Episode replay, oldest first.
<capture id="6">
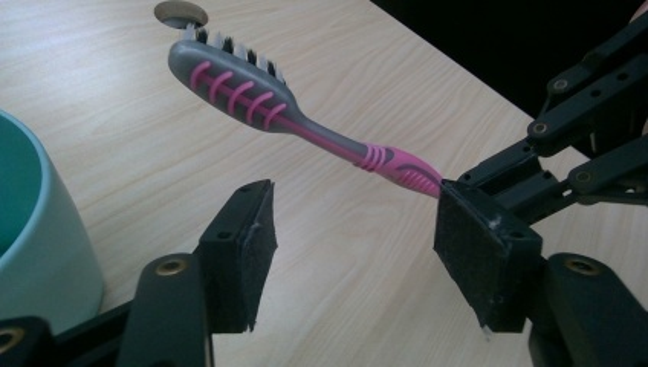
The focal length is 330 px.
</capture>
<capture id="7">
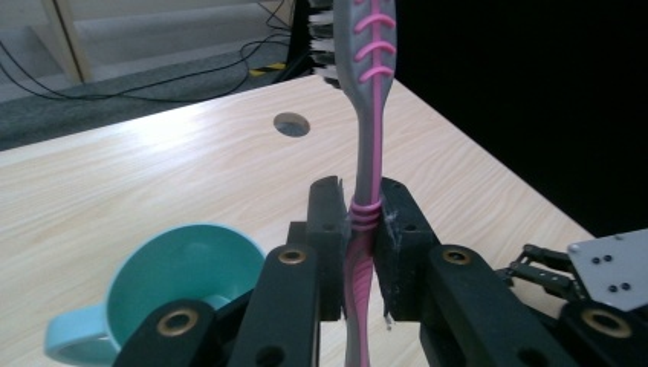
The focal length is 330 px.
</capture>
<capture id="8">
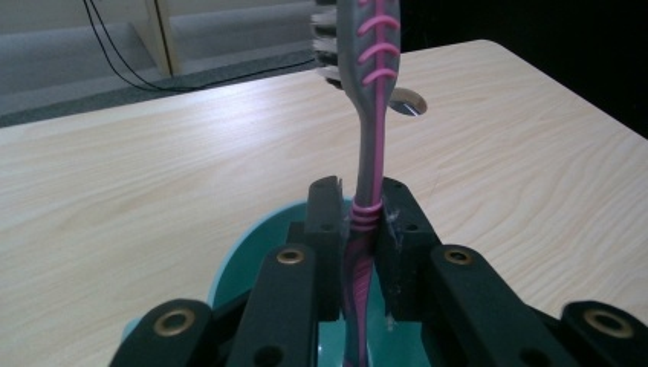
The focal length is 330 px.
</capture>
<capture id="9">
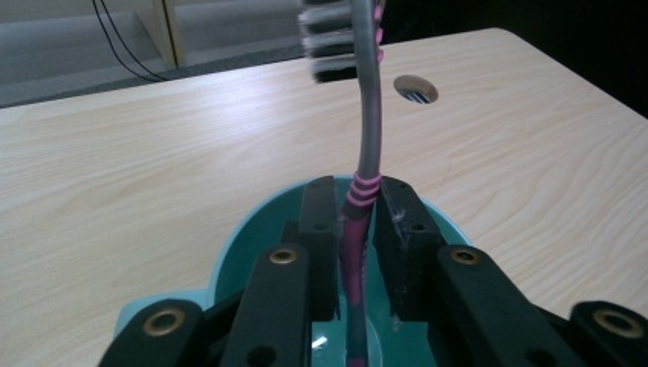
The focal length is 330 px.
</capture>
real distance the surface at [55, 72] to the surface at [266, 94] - 1.27 m
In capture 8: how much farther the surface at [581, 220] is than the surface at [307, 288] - 0.23 m
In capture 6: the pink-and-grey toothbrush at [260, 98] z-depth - 0.10 m
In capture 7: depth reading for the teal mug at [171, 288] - 0.23 m
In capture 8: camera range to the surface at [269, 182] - 0.26 m
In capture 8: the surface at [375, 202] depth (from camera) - 0.09 m
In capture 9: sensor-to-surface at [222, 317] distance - 0.07 m
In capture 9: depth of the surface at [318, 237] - 0.08 m
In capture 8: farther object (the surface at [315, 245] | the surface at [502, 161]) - the surface at [502, 161]
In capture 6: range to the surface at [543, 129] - 0.15 m
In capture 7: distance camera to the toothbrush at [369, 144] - 0.08 m
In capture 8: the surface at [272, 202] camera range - 0.25 m
